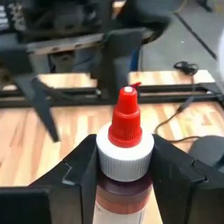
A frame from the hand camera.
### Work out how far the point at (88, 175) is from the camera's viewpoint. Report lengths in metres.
~0.071 meters.

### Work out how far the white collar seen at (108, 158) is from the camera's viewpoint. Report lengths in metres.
~0.088 meters.

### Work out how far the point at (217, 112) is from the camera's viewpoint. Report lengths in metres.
~0.630 meters.

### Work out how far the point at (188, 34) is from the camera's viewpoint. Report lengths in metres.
~3.150 meters.

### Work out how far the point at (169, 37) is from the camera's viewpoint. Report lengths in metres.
~3.043 meters.

